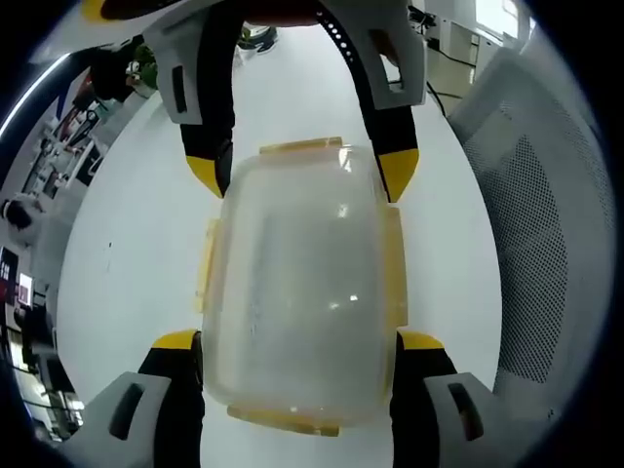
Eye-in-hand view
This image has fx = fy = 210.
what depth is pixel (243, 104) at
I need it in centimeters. 32.7 centimeters
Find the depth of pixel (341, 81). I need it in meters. 0.297 meters
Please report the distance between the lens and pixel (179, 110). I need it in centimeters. 7.5 centimeters
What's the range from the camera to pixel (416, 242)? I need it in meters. 0.167 meters
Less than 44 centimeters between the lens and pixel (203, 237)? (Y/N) Y
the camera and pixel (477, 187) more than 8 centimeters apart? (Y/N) Y
